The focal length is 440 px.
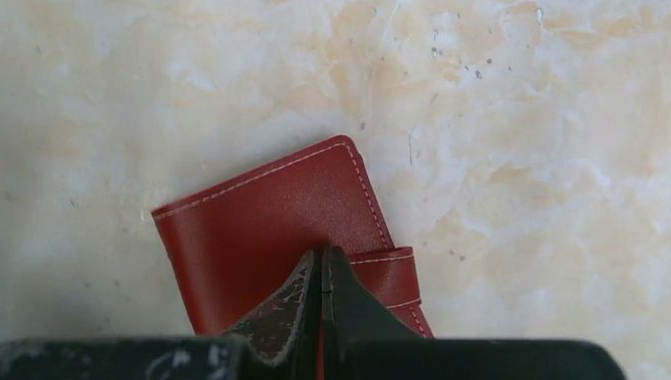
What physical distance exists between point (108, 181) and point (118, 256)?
2.5 centimetres

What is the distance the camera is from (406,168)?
0.172 metres

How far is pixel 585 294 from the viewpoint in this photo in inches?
7.73

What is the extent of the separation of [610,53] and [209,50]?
17.3cm

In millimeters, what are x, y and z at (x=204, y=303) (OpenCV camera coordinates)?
(-45, 38, 146)

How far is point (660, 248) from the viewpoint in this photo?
206 millimetres

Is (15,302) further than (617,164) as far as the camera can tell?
No

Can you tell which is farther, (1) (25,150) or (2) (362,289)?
(1) (25,150)

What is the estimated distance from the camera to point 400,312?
0.164 m

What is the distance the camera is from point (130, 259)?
0.147m

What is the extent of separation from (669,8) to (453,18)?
11.3 cm

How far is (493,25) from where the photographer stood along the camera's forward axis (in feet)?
0.586

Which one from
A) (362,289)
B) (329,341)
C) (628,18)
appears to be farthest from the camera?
(628,18)

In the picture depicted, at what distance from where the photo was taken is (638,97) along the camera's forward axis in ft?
0.653

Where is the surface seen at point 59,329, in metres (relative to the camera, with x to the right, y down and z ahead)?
(-0.092, 0.047, 0.142)

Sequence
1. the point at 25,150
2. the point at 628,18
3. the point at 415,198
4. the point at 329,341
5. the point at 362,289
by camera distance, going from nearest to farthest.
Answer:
the point at 329,341 → the point at 362,289 → the point at 25,150 → the point at 415,198 → the point at 628,18

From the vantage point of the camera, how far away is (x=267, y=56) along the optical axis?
0.156m

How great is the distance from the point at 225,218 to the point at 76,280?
0.055 meters

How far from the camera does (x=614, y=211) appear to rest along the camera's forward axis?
0.651 feet

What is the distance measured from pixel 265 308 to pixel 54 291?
0.306 feet

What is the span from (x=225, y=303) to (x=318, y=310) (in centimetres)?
6.1

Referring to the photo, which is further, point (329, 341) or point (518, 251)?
point (518, 251)

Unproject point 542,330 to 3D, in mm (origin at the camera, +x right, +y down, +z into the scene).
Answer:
(92, 62, 191)
